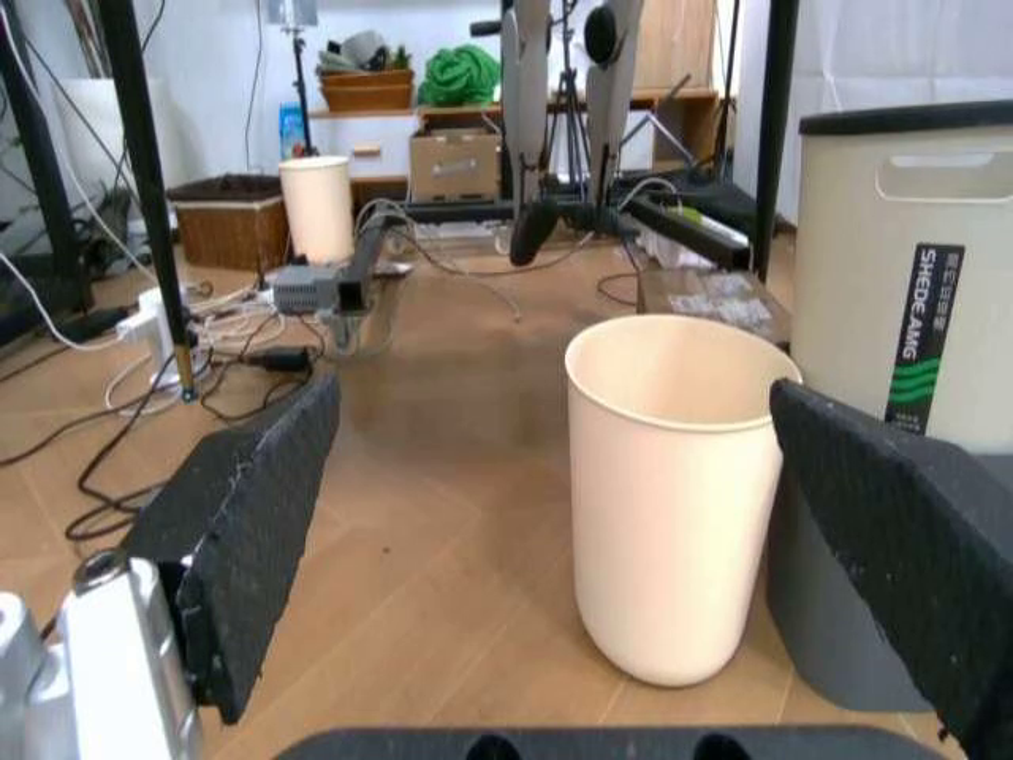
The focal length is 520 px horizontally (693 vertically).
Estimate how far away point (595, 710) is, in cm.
53.7
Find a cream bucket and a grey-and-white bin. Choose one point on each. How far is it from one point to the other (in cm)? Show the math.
Cream bucket: pixel (671, 493), depth ~ 45.1 cm
Grey-and-white bin: pixel (909, 398), depth ~ 41.6 cm
Difference across the image ~ 19.5 cm
Depth difference = 45.1 - 41.6 = 3.5 cm
Straight-line distance = sqrt(difference across the image**2 + depth difference**2) = sqrt(19.5**2 + 3.5**2) = 19.8 cm
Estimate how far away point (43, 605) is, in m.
0.670
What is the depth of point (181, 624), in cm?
7.0
